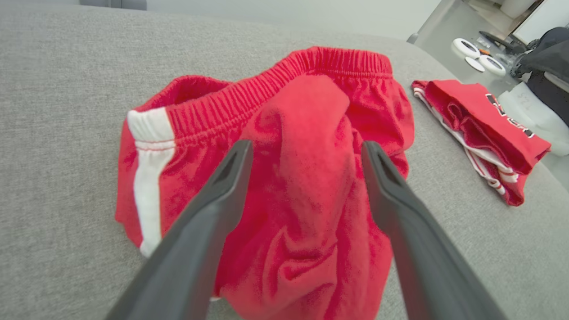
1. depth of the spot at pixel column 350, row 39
Approx. 424 mm
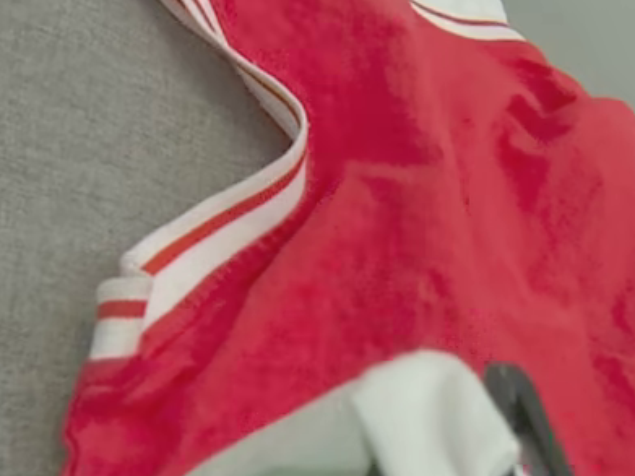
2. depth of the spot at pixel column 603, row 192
Approx. 311 mm
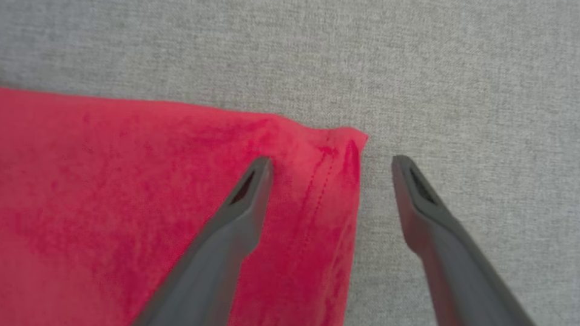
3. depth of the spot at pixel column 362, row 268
Approx. 126 mm
